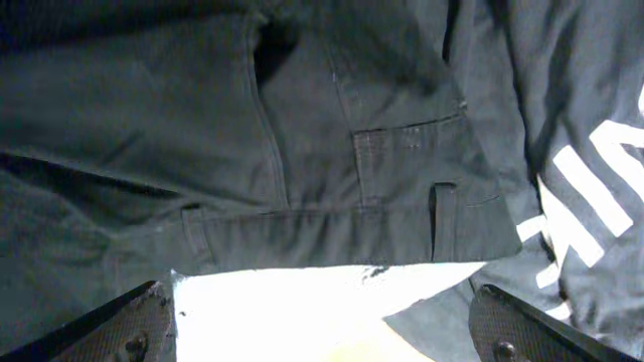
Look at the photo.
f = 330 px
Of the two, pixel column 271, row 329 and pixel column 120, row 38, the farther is pixel column 271, row 329.
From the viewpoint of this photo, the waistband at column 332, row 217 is 0.23 m away.
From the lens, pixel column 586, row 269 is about 0.25 m away.
